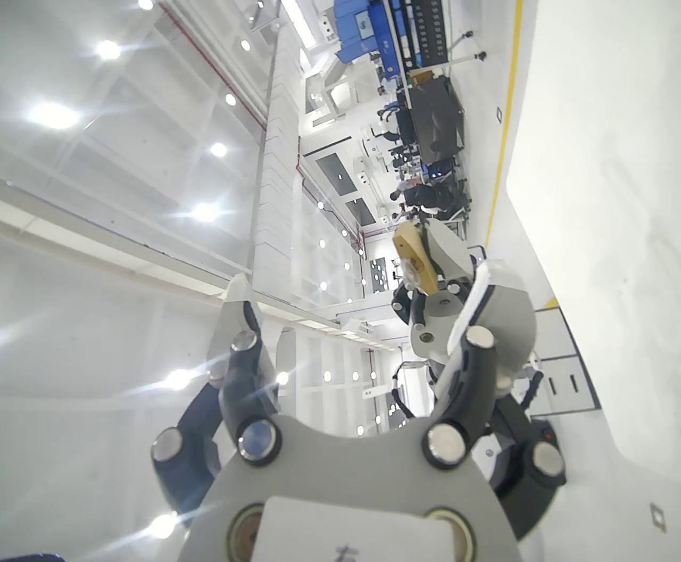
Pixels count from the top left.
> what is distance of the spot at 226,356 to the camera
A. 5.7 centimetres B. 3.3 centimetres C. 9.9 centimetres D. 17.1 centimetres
C
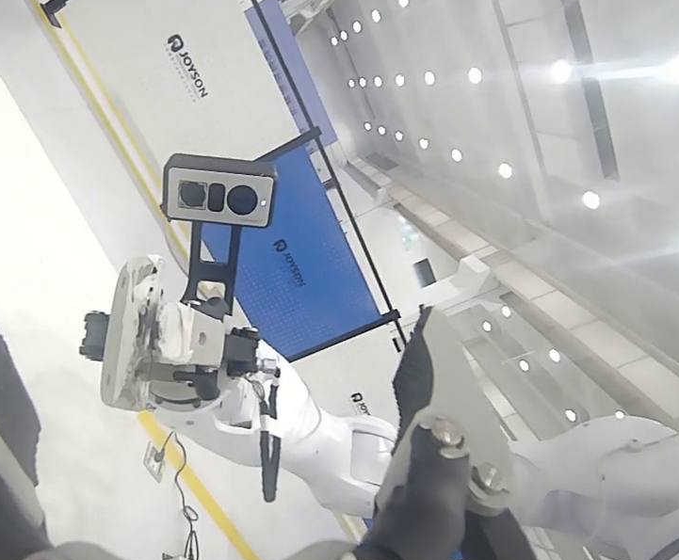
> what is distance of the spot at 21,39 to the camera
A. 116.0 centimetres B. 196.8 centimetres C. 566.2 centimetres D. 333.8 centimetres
B
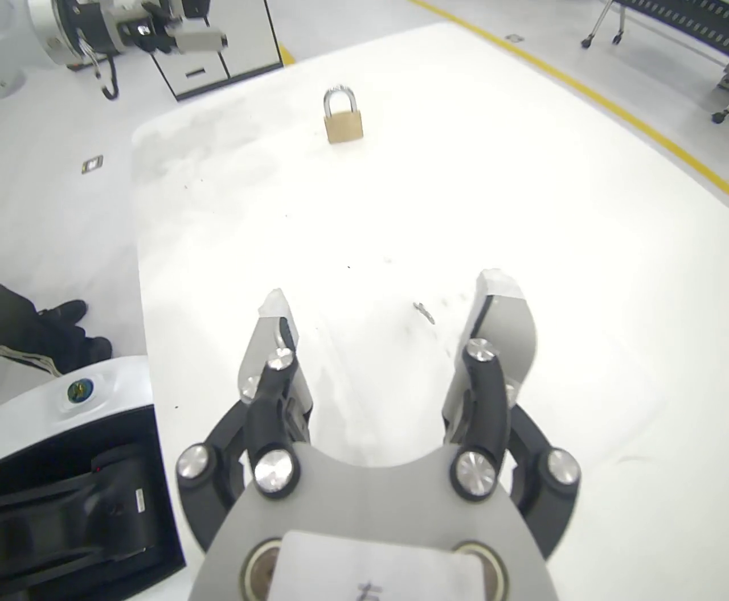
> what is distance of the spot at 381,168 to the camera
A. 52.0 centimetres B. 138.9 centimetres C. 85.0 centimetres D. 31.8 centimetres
D
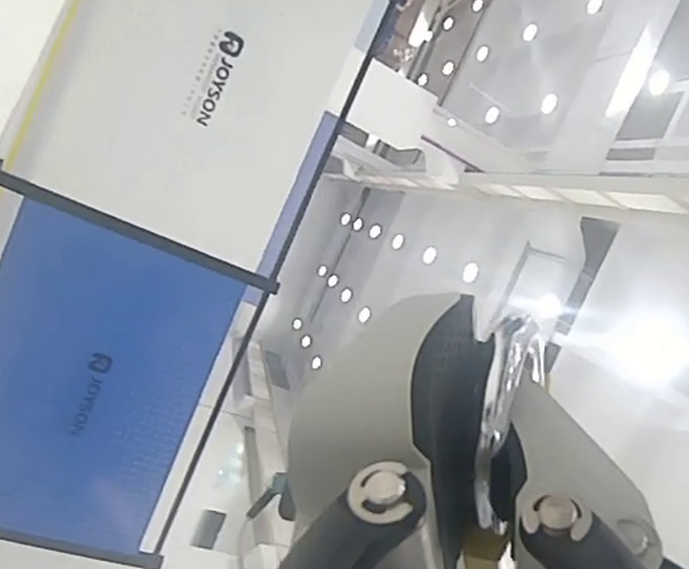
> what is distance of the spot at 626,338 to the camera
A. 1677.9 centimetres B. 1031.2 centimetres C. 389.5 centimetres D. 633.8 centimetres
D
